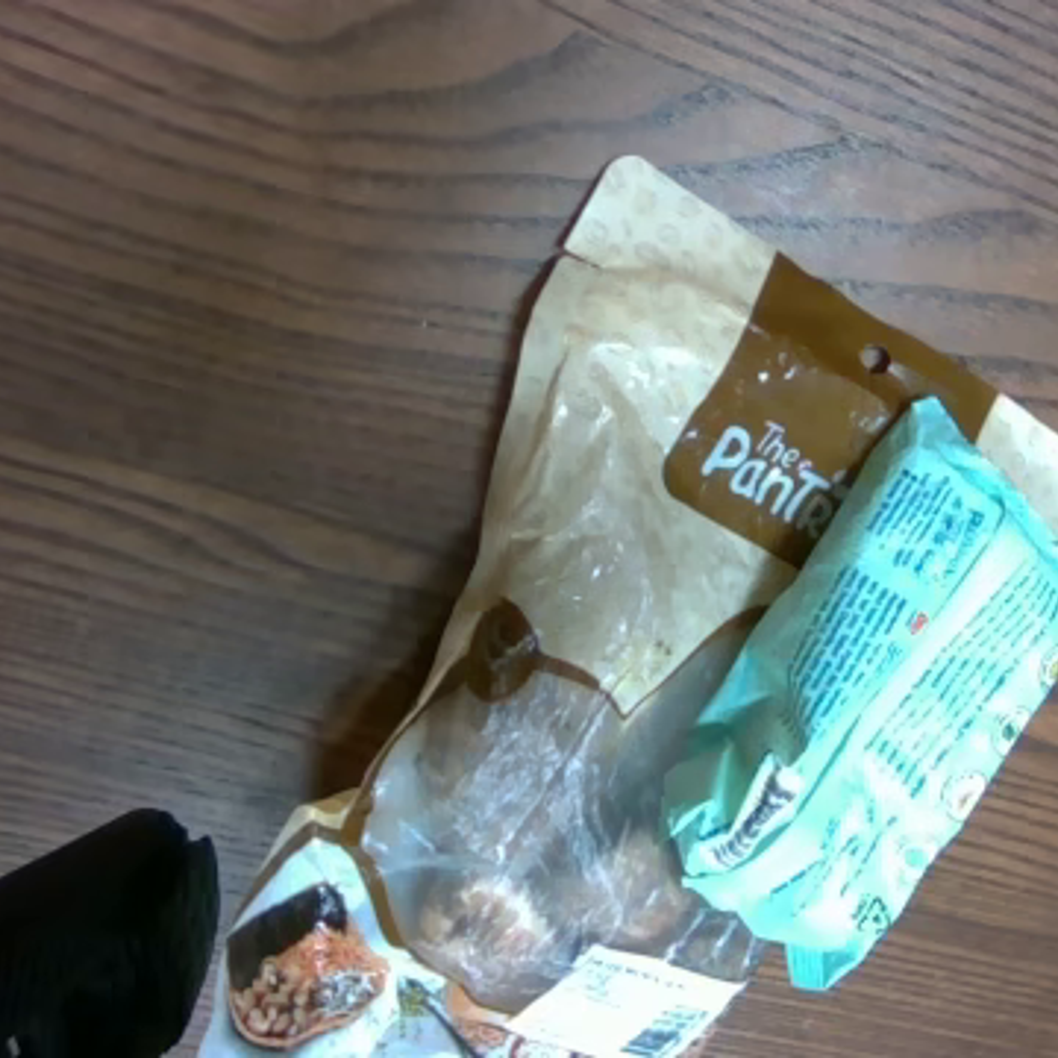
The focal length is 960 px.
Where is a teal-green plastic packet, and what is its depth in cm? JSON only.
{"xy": [877, 700], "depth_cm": 21.4}
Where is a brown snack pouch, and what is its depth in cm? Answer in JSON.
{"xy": [715, 383], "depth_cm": 21.4}
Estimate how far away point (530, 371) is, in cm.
21.5
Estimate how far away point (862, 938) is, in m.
0.224
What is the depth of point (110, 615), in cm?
22.4
